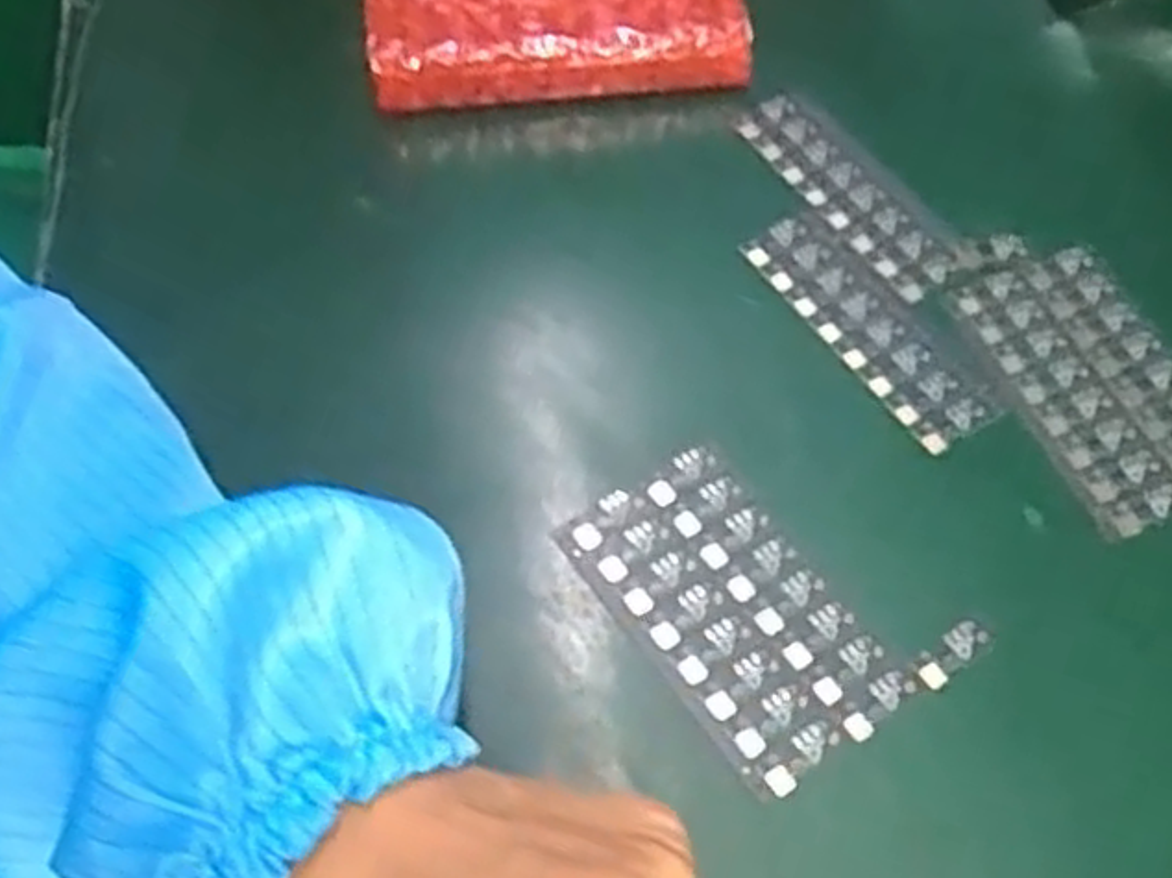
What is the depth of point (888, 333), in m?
0.387
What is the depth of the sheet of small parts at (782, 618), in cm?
34.0
